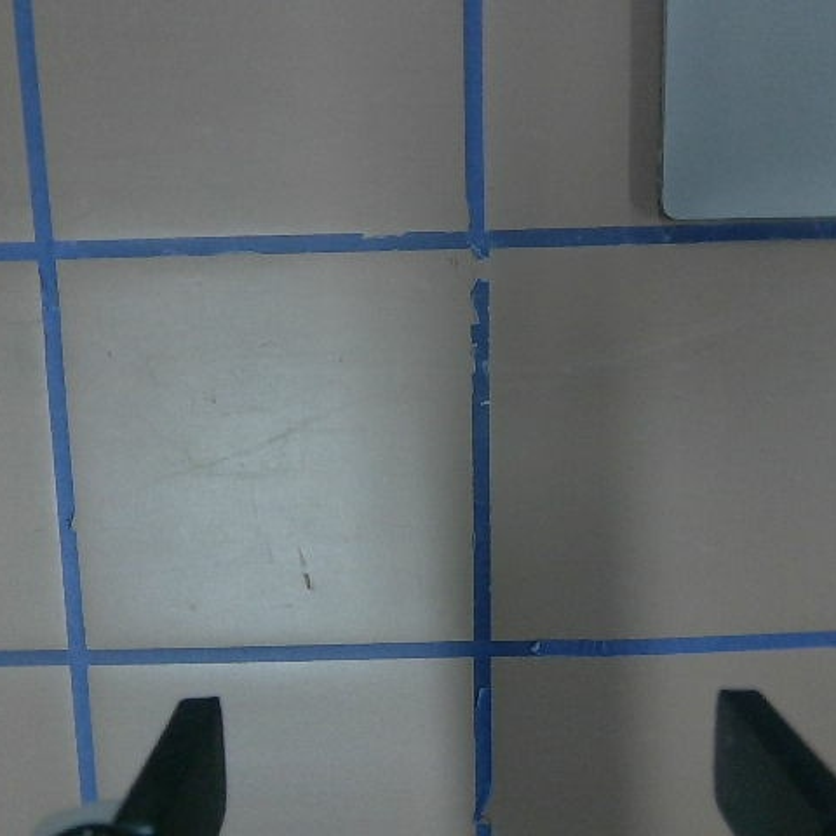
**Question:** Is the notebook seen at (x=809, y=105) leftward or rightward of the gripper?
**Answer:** right

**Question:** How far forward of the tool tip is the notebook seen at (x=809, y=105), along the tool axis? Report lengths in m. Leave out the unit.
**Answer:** 0.293

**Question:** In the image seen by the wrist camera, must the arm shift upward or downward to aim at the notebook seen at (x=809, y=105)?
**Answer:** up

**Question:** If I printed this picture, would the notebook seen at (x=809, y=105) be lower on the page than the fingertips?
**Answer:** no

